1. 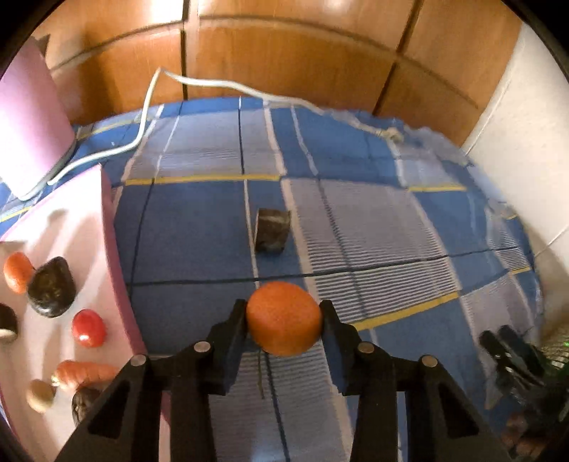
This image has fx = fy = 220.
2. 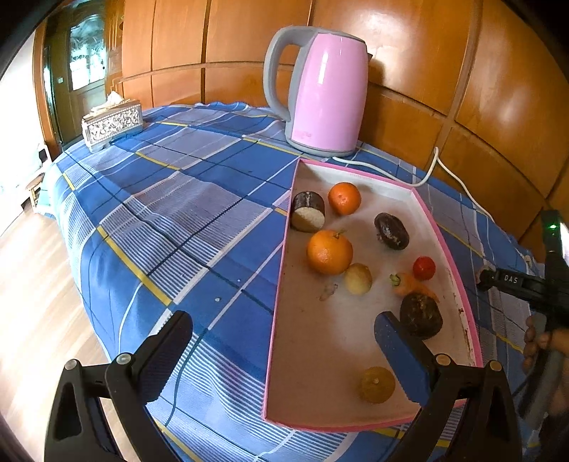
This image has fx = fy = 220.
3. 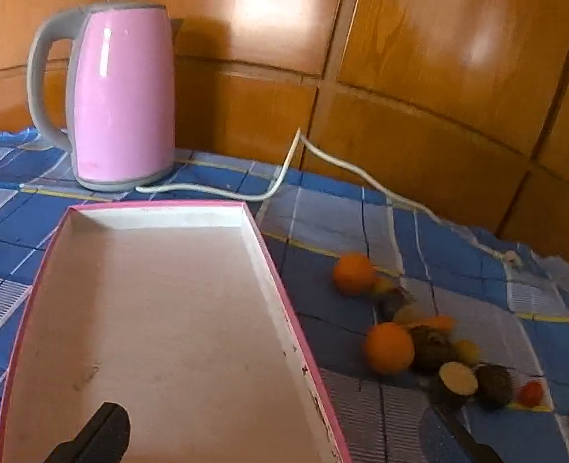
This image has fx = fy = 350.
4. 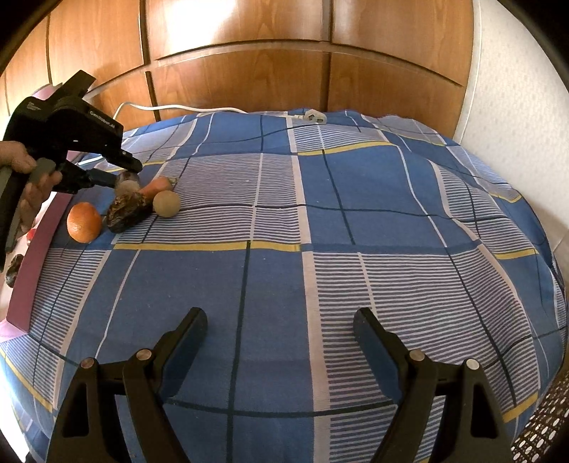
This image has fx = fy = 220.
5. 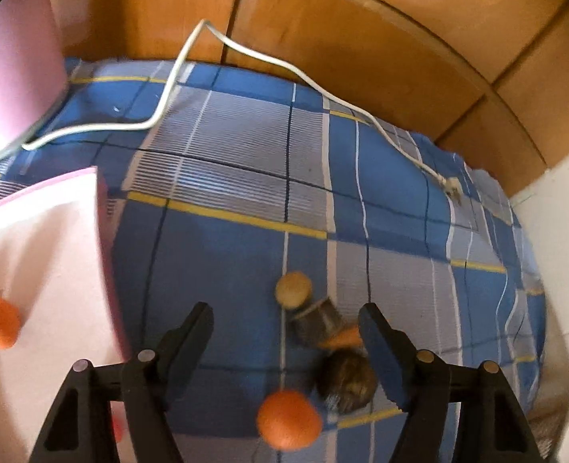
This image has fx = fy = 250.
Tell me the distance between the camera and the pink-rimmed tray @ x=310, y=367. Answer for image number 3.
7.8 inches from the camera.
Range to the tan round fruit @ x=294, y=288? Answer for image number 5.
Its depth is about 6.0 inches.
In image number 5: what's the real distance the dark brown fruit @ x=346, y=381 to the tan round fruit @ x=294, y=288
Around 2.8 inches.
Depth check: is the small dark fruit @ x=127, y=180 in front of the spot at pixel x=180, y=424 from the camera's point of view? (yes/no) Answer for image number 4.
No.
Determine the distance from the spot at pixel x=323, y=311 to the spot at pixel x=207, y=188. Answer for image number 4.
6.3 inches or so.
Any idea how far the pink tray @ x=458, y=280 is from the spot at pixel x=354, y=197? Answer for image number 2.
5.9 inches
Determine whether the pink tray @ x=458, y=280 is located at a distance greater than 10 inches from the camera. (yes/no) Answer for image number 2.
No.
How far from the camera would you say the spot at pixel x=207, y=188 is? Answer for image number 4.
It's 8.0 inches away.
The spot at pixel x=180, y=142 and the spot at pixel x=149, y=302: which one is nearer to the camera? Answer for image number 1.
The spot at pixel x=149, y=302 is closest.
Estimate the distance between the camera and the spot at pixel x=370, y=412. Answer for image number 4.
Roughly 3.0 inches.
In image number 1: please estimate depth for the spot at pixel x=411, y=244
Around 7.8 inches.
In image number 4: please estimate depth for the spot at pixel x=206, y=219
Maybe 6.8 inches.
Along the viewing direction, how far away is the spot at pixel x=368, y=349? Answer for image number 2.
5.8 inches from the camera.
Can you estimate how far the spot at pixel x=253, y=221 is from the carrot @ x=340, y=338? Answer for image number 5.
Roughly 4.2 inches.
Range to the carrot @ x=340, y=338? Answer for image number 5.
The camera is 6.1 inches from the carrot @ x=340, y=338.
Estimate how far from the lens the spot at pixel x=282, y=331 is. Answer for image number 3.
Roughly 9.4 inches.
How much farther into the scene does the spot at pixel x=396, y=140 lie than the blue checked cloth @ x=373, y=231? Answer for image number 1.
It's 3.7 inches farther away.
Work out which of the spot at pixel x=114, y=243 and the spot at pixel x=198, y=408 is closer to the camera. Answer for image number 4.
The spot at pixel x=198, y=408, by the look of it.
